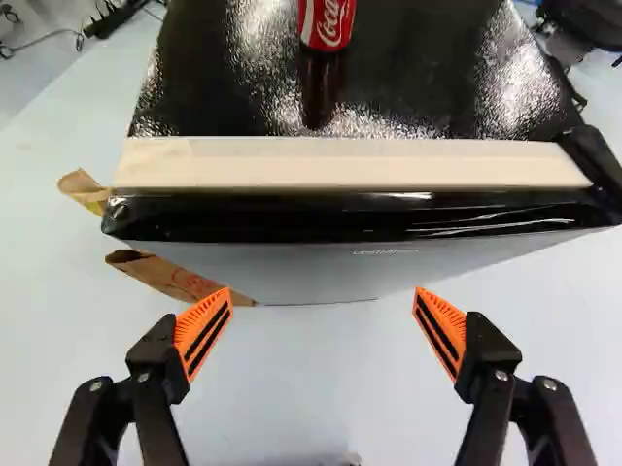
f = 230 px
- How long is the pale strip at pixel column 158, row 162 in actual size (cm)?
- ~42.1 cm.
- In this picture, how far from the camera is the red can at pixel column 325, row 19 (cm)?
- ~22.1 cm.
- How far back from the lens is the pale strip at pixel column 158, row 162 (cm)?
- ~18.8 cm.
